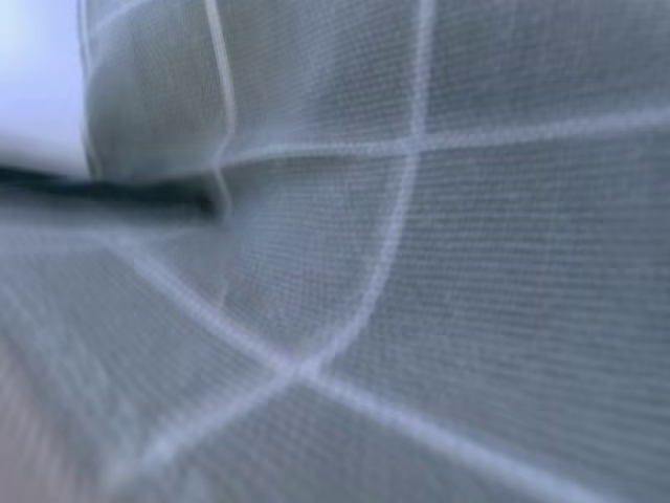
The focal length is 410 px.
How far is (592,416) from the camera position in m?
0.121

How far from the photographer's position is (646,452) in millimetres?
108

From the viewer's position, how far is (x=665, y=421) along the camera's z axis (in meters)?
0.114

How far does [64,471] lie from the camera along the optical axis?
0.117 m

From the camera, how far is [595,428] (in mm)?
118

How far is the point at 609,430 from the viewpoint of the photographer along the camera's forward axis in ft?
0.369

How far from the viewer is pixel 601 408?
0.392ft

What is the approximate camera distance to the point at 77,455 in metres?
0.148
